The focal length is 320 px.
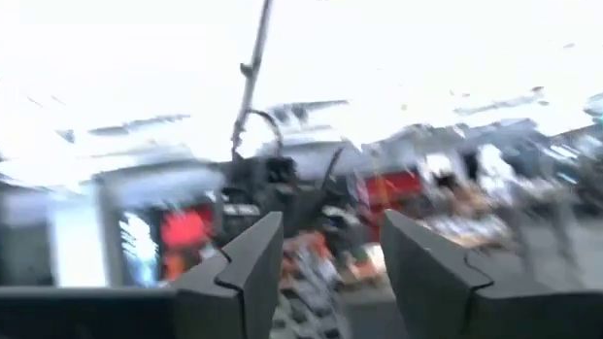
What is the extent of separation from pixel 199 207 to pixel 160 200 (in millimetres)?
617

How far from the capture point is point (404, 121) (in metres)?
5.23

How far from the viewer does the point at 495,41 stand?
3.96 m

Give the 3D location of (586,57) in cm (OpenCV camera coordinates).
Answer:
(392.2, -153.4, 430.2)

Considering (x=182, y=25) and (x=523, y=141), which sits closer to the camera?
(x=182, y=25)

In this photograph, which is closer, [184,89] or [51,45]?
[51,45]

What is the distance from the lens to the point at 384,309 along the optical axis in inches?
78.96

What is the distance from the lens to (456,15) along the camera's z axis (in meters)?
3.38

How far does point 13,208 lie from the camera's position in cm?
438.5

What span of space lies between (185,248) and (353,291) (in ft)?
4.44

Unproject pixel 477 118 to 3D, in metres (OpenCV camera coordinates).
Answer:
(2.715, -0.780, 4.840)

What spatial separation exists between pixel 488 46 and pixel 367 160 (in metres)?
2.34

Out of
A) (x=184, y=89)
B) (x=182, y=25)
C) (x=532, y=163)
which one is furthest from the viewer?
(x=532, y=163)

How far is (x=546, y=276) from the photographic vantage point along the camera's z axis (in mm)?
3252

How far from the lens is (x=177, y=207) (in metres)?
4.86

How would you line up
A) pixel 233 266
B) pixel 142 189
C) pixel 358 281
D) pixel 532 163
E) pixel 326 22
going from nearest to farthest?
pixel 233 266
pixel 358 281
pixel 326 22
pixel 532 163
pixel 142 189

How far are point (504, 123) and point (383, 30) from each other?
8.712 ft

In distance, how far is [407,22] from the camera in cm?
336.0

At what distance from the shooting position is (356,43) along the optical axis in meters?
3.56

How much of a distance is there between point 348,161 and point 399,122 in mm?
1065

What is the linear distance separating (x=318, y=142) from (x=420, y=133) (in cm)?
171.7

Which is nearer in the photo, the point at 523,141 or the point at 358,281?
the point at 358,281

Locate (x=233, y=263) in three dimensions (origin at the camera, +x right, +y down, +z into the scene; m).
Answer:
(-0.015, 0.020, 0.067)
